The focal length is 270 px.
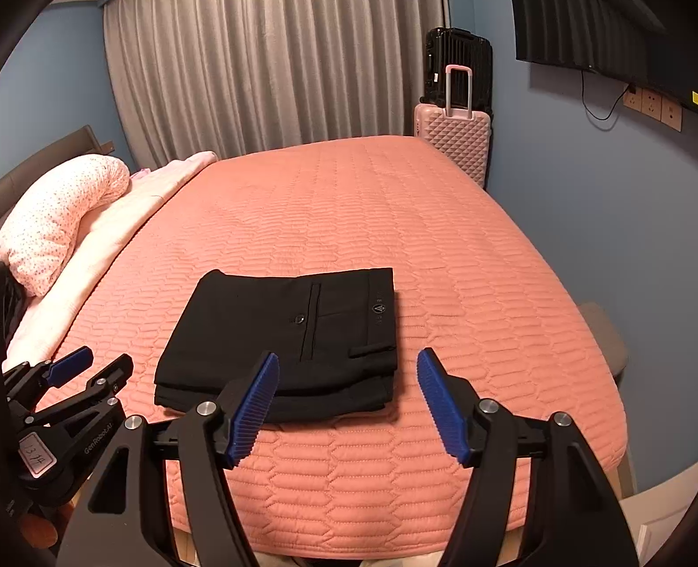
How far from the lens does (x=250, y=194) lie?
0.823 meters

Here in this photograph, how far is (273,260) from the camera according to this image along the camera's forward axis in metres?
0.529

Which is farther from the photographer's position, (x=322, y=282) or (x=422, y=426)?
(x=322, y=282)

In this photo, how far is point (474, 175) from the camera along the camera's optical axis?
1.432 meters

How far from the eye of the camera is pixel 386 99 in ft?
4.753

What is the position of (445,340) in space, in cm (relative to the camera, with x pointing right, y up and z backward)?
(13.6, -8.0, -36.2)

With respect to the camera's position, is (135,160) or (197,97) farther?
(135,160)

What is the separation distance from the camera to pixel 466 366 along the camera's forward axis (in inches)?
12.90

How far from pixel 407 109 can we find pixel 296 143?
0.764 m

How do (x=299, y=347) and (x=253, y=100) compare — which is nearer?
(x=299, y=347)

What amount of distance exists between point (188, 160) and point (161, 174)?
0.188m

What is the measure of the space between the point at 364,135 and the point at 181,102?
1374 millimetres

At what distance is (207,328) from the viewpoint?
36.4cm

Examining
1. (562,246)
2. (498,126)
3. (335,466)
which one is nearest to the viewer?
(335,466)

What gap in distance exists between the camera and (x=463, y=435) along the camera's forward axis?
0.074m

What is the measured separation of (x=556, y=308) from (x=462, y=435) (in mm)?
448

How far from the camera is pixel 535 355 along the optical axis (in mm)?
320

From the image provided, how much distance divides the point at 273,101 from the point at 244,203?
3.747 feet

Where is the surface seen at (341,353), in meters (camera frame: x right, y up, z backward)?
(-0.009, -0.082, -0.312)

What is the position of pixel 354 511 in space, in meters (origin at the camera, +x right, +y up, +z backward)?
(0.006, -0.232, -0.205)

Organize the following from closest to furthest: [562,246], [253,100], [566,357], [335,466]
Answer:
[335,466], [566,357], [562,246], [253,100]

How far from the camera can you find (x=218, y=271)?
1.526 feet

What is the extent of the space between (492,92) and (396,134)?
0.706 metres
